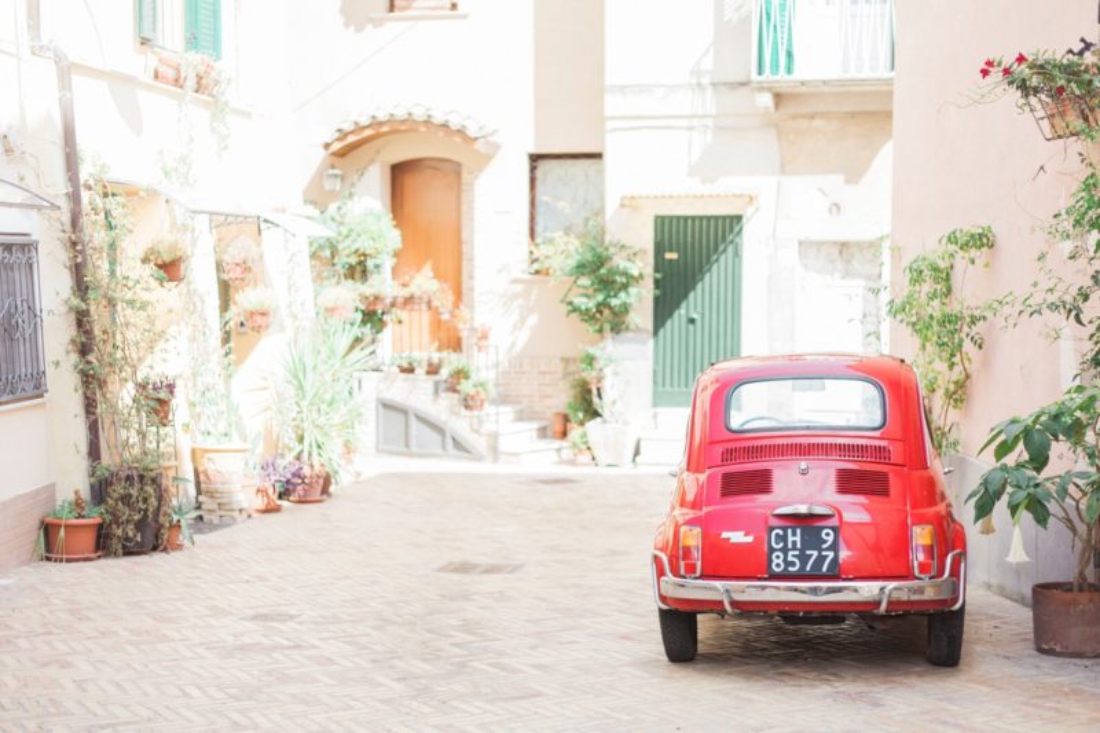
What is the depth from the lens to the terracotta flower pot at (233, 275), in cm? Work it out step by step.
Edge pixels: (218, 273), (251, 273)
Physical size across the view ≈ 33.4 cm
Size in the image = 251 - 218 = 33 px
Focal length ≈ 1420 px
Distance = focal length × physical size / size in the image = 1420 × 33.4 / 33 = 1437.2 cm
